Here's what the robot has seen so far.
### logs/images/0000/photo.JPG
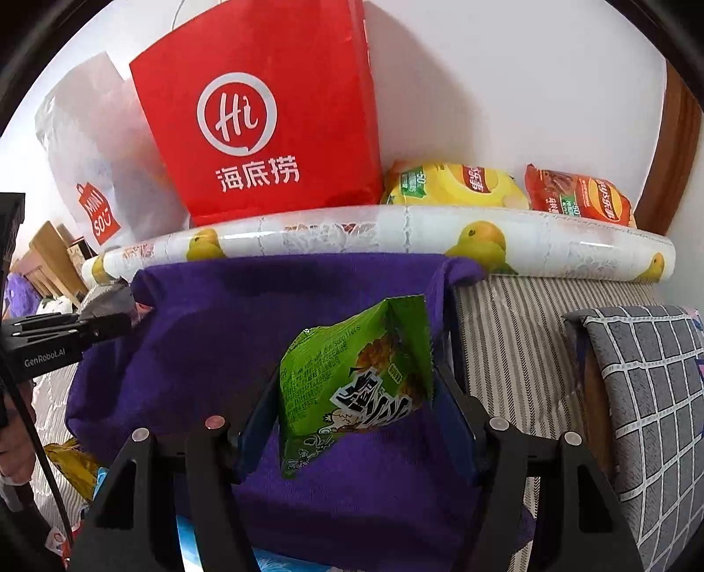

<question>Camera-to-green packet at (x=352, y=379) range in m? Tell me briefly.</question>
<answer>The depth is 0.084 m.</answer>
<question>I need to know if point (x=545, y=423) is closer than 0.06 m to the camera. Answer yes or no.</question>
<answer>no</answer>
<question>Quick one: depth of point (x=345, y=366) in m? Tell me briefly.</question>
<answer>The camera is 0.083 m from point (x=345, y=366).</answer>
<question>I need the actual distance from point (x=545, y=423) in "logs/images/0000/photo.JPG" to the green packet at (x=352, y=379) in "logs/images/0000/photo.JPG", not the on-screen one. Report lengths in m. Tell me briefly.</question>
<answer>Somewhere around 0.154 m.</answer>
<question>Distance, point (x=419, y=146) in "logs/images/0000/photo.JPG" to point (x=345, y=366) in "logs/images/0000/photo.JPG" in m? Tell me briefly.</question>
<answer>Around 0.306 m, point to point.</answer>
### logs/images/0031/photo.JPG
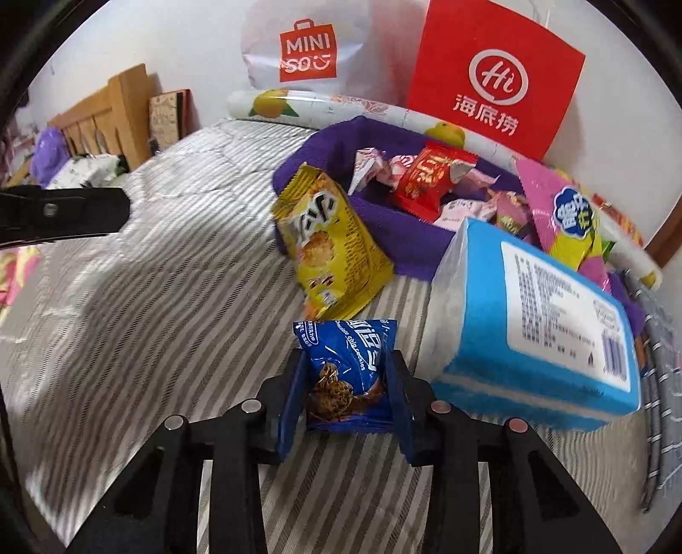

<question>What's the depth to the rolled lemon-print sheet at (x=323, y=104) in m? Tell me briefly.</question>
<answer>0.283 m.</answer>
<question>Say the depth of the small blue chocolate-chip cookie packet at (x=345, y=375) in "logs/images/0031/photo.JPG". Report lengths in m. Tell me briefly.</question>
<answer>0.112 m from the camera.</answer>
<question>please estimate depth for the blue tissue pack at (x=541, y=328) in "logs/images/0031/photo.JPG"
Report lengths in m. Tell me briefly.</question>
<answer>Depth: 0.090 m.</answer>
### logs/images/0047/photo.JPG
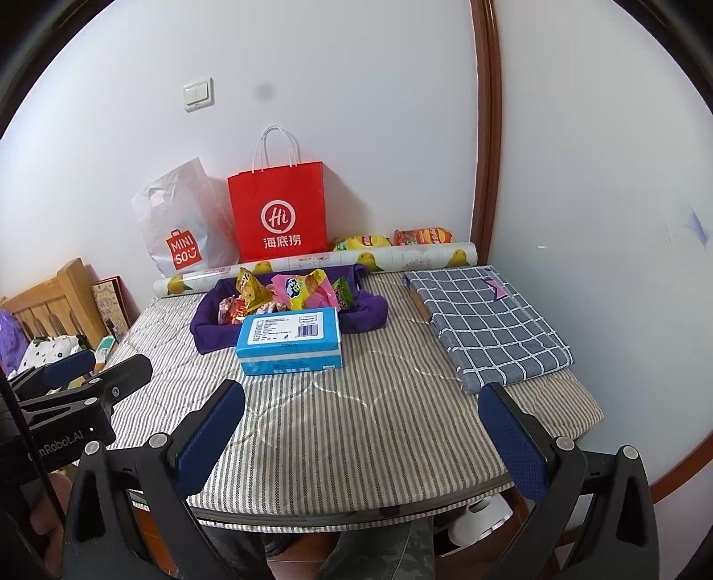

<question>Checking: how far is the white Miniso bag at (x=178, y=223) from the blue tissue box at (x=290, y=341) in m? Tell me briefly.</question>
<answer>I'd say 0.456 m.</answer>
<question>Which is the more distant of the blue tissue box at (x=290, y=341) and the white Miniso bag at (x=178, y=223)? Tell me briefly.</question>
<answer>the white Miniso bag</answer>
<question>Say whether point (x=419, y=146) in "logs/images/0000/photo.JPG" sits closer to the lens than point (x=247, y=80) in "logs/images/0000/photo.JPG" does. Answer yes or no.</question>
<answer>no</answer>
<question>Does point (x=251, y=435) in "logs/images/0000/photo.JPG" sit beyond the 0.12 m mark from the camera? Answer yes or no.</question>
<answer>no</answer>
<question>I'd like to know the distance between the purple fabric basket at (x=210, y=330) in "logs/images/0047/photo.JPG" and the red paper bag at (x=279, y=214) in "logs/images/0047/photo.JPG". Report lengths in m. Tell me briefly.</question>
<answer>Roughly 0.321 m in a straight line.</answer>
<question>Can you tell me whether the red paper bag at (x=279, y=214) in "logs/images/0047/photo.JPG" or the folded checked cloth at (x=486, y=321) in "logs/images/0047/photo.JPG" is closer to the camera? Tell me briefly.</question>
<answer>The nearer one is the folded checked cloth.</answer>
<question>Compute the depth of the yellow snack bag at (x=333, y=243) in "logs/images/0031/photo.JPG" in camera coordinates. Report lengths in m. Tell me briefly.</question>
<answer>The depth is 0.127 m.</answer>
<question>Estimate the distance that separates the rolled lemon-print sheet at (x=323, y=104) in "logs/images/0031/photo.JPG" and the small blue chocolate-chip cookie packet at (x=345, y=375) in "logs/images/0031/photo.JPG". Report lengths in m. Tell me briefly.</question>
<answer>Estimated: 0.333 m.</answer>
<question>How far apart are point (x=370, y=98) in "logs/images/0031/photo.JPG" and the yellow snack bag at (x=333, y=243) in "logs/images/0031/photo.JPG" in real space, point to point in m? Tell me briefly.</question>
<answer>About 0.313 m, straight-line.</answer>
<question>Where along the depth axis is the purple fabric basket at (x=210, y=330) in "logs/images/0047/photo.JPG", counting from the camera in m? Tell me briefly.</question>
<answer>Around 0.435 m.</answer>
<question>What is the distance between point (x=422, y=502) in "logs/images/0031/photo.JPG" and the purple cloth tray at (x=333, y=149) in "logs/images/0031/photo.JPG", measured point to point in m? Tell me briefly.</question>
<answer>Somewhere around 0.259 m.</answer>
